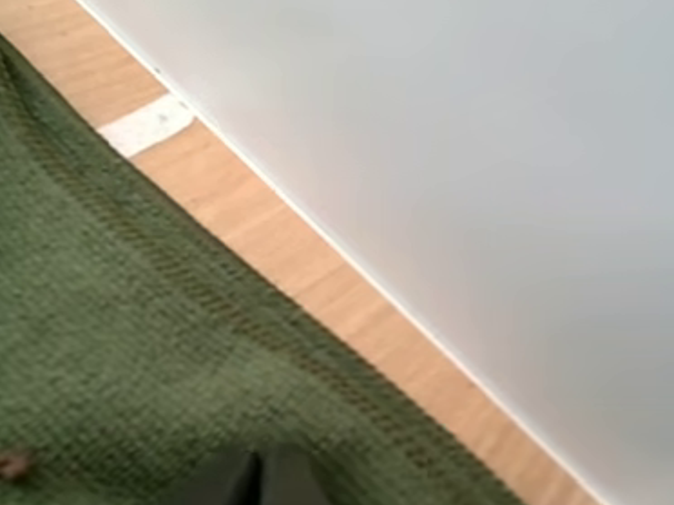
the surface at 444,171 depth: 13.1 cm
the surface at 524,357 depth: 13.8 cm
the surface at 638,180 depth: 10.2 cm
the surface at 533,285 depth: 12.8 cm
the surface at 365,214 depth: 15.5 cm
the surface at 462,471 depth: 12.7 cm
